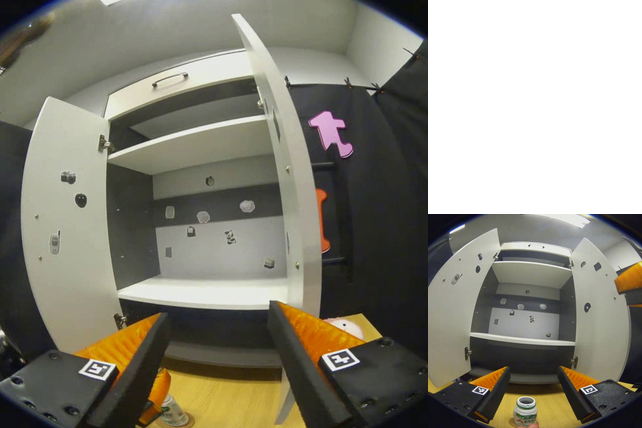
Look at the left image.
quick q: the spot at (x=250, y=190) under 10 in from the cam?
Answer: no
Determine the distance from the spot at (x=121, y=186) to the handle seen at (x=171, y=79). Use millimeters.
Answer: 420 mm
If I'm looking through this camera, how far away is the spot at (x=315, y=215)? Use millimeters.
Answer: 157 mm
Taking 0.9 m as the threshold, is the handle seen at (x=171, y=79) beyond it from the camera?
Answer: no
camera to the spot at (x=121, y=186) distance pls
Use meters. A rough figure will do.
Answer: 0.63 m
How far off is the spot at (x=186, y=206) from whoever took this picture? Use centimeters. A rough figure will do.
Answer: 78 cm
